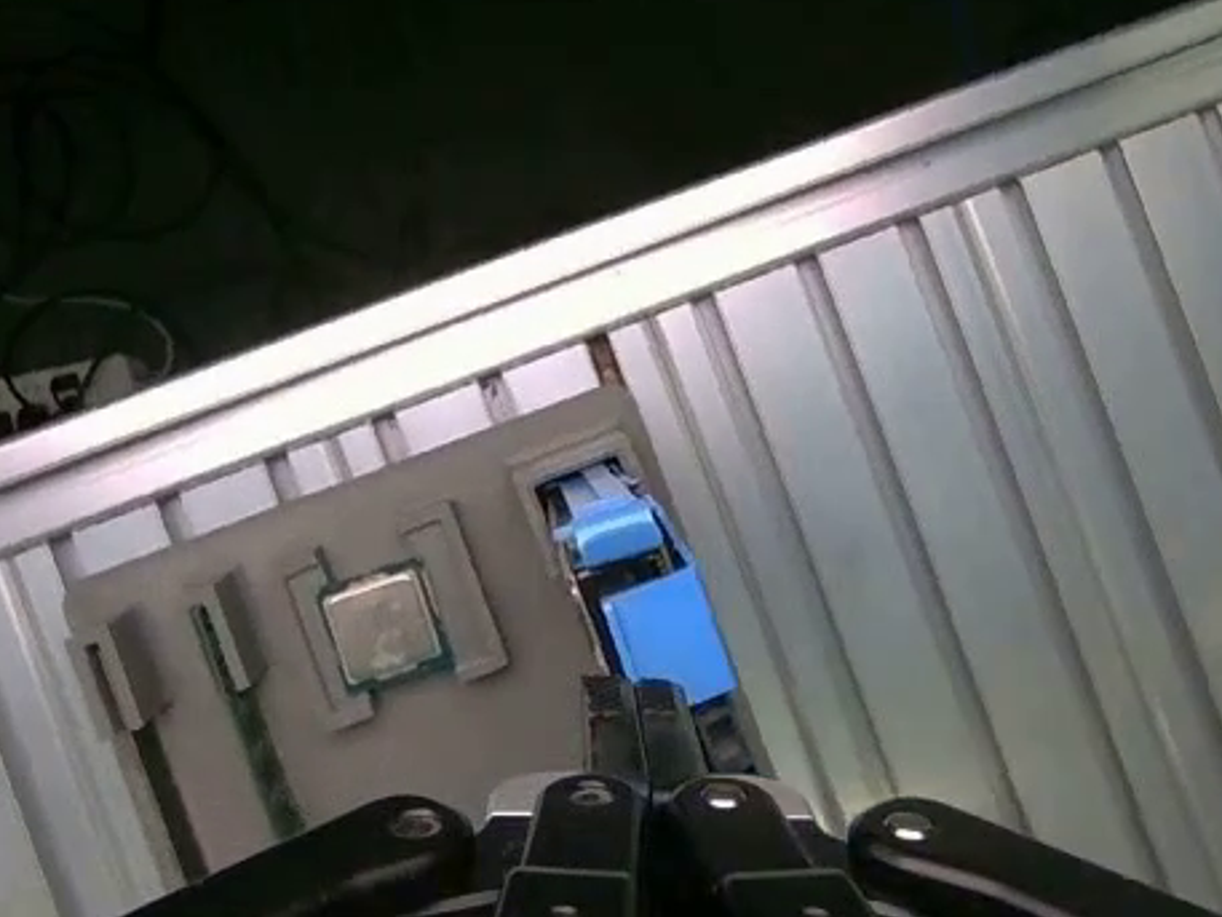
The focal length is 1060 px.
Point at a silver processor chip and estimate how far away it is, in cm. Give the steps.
Location: (381, 616)
Edge pixels: (367, 577), (397, 674)
Size in pixels = sqrt((397 - 367)^2 + (674 - 577)^2) = 102 px
True size: about 3.4 cm
Depth = focal length * true size / size in pixels = 1060 * 3.4 / 102 = 35.3 cm
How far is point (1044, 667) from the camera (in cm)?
37.5
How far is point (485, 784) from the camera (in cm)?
35.8
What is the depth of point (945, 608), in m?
0.375
